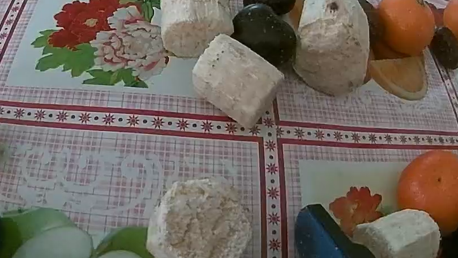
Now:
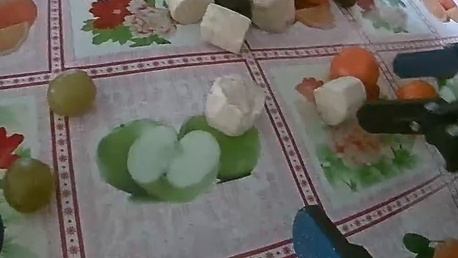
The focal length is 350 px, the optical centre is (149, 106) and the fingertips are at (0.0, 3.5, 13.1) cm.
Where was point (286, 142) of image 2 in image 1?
out of view
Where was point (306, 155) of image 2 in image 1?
out of view
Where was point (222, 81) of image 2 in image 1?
[178, 193]
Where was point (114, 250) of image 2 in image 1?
out of view
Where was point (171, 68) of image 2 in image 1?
[129, 133]
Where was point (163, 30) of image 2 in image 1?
[145, 63]
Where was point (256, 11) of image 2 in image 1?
[302, 55]
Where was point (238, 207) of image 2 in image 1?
out of view
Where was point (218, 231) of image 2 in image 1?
out of view
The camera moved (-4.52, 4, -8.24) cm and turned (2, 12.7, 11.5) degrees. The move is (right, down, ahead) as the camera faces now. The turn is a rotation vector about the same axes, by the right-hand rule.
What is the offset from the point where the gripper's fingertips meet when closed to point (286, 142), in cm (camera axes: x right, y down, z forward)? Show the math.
Match in image 1: out of view, so can't triangulate
Depth by eye ≈ 18.2 cm
Right of the camera ≈ 7.6 cm
Down from the camera ≈ 2.0 cm
Offset = (right, down, depth) - fingertips = (7.6, 2.0, 18.2) - (0.0, 3.5, 13.1) = (7.6, -1.5, 5.1) cm
Between the fingers? no
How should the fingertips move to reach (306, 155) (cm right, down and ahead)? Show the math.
Match in image 1: out of view, so can't triangulate
Depth by eye ≈ 17.9 cm
Right of the camera ≈ 8.7 cm
Down from the camera ≈ 2.7 cm
Offset = (right, down, depth) - fingertips = (8.7, 2.7, 17.9) - (0.0, 3.5, 13.1) = (8.7, -0.8, 4.8) cm
Between the fingers? no
